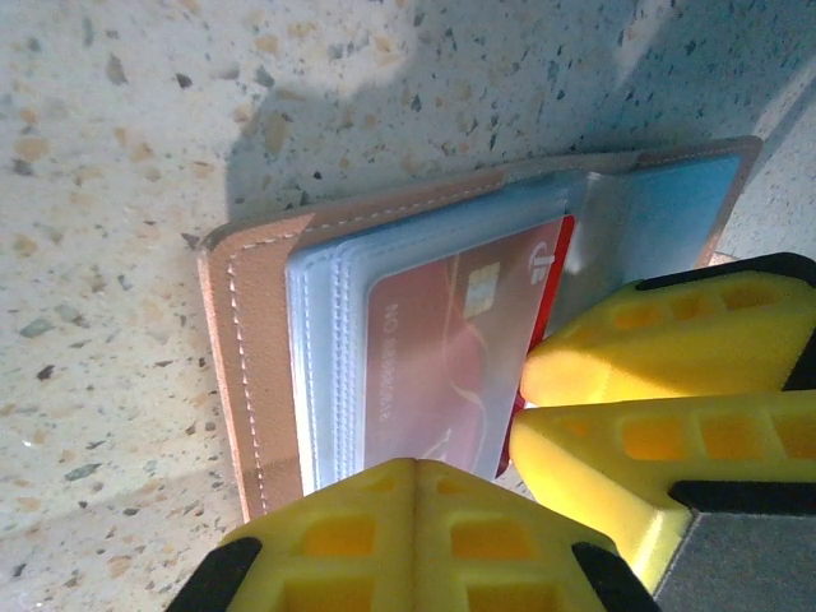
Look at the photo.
Need to align with the red credit card at (451,319): what's my horizontal and vertical correction (millimetres)? right: 7 mm; up: 27 mm
In the direction the fingers point, how far is the red credit card at (451,319) ahead of the jaws (millimetres)? ~16 mm
